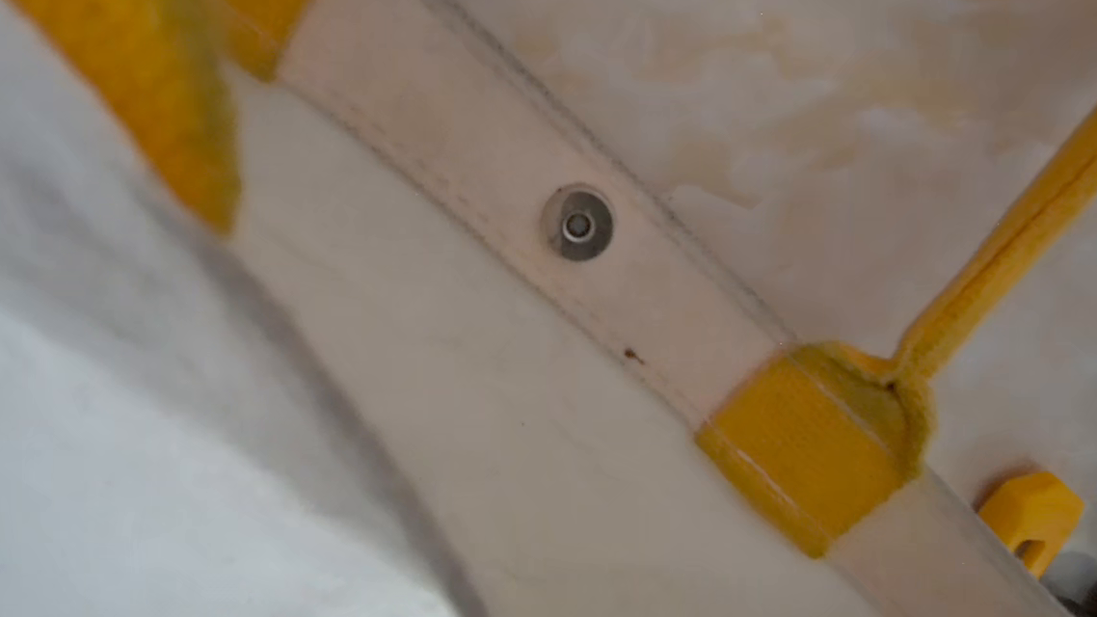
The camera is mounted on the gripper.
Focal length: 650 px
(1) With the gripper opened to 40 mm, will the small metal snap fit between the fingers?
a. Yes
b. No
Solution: a
